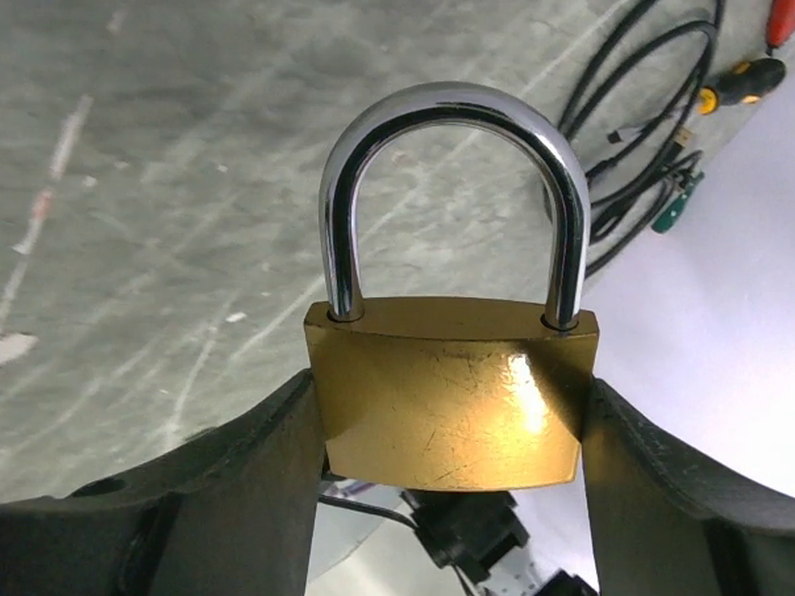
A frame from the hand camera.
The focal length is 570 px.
[INFO] measured depth of the brass padlock: 13 centimetres
[INFO] the brass padlock est. width: 6 centimetres
[INFO] range to the silver shackle: 11 centimetres
[INFO] measured distance the brass padlock seen at (452, 375) to the silver shackle seen at (433, 104): 6 centimetres
